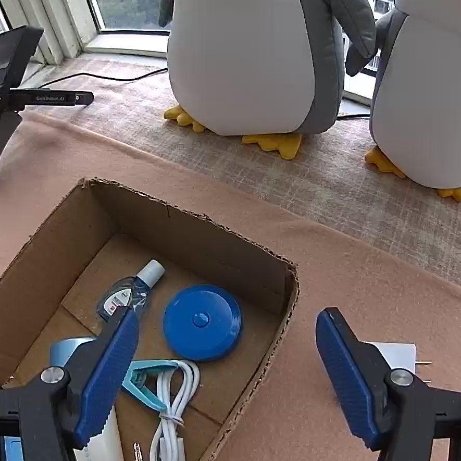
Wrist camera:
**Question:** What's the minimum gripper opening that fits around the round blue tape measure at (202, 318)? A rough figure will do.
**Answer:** Looks like 5 cm.

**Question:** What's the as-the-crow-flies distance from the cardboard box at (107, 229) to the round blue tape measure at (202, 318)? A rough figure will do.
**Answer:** Somewhere around 11 cm.

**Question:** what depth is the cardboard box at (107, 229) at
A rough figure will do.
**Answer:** Roughly 25 cm from the viewpoint.

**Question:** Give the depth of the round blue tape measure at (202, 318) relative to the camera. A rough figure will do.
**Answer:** I'd estimate 19 cm.

